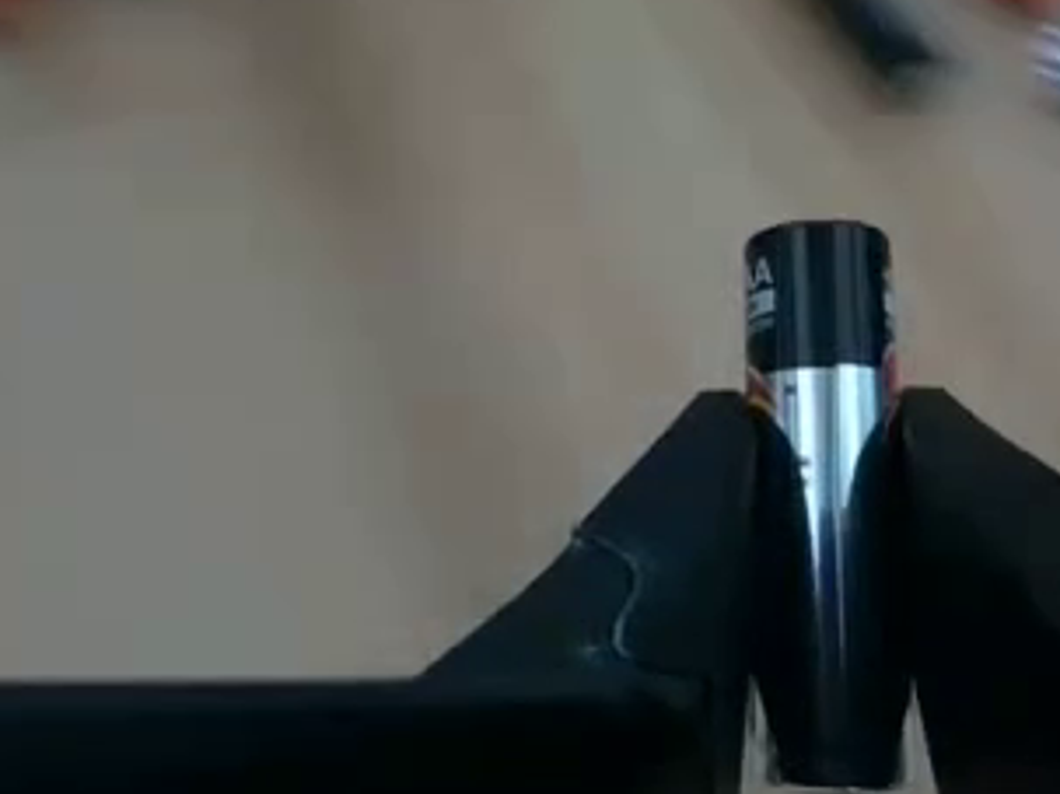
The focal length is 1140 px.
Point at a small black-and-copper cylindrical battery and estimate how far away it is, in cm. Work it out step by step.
Location: (820, 299)
Opposite edges: (819, 221), (833, 791)
Size in the image = √((833 − 819)² + (791 − 221)²) = 570 px
Actual size ≈ 4.4 cm
Distance = focal length × actual size / size in the image = 1140 × 4.4 / 570 = 8.8 cm
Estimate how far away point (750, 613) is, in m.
0.088
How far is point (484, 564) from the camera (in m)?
0.194
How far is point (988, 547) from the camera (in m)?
0.076
